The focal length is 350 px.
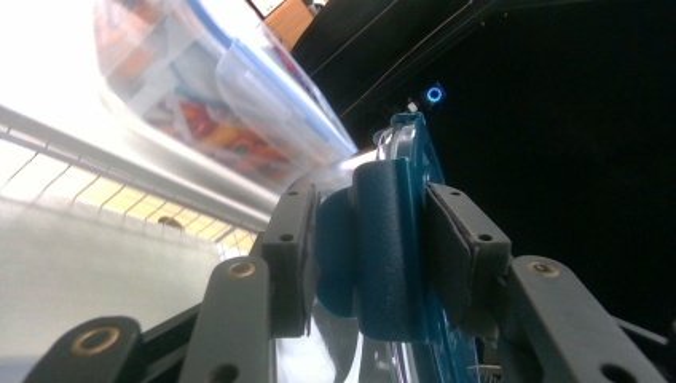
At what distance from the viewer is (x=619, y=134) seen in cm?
108.7

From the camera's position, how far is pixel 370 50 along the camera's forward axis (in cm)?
126.4

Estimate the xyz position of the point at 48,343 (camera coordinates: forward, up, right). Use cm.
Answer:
(24.8, -11.0, -20.9)

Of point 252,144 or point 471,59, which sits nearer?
point 252,144

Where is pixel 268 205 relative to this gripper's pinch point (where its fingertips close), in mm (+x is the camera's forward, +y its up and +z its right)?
(129, -2, -58)

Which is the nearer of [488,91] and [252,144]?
[252,144]

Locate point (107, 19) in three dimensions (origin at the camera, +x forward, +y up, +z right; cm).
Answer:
(17.0, 8.5, -11.4)

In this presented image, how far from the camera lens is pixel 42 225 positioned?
0.29 meters

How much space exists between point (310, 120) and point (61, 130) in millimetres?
117

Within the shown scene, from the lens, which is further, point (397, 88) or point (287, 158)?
point (397, 88)

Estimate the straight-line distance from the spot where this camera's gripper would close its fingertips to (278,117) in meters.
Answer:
0.10

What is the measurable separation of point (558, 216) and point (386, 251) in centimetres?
121.1

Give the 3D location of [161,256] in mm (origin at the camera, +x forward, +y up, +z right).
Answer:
(388, -72, -199)

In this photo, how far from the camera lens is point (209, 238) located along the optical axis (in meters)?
0.48

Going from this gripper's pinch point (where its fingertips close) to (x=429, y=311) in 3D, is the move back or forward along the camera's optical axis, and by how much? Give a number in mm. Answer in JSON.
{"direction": "back", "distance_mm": 24}

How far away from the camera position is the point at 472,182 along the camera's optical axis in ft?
4.01

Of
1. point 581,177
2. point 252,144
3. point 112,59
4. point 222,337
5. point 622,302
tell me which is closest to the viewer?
point 222,337

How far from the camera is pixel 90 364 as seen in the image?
0.163ft

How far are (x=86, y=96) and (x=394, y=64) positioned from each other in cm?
130.1

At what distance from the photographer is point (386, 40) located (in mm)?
1262

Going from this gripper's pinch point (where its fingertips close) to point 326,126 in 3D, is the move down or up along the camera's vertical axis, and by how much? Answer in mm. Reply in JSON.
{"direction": "up", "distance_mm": 48}

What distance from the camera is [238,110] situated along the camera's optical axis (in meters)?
0.17

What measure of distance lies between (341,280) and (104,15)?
180mm

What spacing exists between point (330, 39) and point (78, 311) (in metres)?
1.79

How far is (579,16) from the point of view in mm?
1193

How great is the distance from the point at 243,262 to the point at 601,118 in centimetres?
138.6

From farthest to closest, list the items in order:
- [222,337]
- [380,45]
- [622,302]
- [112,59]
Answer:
1. [380,45]
2. [622,302]
3. [112,59]
4. [222,337]
